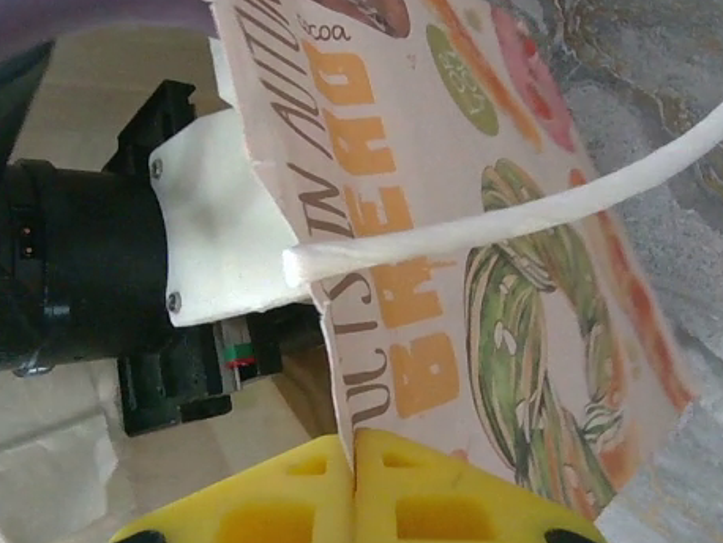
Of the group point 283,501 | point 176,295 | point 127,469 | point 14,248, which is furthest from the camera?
point 127,469

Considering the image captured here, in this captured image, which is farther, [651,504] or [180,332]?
[651,504]

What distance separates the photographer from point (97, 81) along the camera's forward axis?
21.4 centimetres

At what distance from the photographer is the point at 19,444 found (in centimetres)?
18.5

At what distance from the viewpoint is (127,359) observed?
20.3 centimetres

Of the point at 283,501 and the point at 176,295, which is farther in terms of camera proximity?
the point at 176,295

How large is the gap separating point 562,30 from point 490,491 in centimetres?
38.2

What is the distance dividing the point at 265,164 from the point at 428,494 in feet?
0.185

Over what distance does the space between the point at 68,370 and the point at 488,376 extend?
5.35 inches

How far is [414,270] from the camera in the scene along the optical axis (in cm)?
12.9

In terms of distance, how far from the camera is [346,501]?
2.81 inches

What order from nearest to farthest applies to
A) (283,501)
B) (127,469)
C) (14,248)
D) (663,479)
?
(283,501)
(14,248)
(127,469)
(663,479)

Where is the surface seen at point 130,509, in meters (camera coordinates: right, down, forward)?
(-0.075, 0.077, 0.203)

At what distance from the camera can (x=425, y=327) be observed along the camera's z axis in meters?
0.127

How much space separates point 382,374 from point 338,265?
0.076 feet

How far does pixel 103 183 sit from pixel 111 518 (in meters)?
0.107

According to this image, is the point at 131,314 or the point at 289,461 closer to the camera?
the point at 289,461

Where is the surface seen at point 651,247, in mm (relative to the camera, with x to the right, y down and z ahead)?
(162, -14, 346)

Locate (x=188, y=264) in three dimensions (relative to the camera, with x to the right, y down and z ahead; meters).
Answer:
(-0.047, -0.002, 0.167)

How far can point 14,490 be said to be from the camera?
182mm

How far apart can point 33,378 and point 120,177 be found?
0.070m

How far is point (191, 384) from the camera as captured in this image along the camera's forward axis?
180 millimetres

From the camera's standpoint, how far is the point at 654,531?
12.92 inches
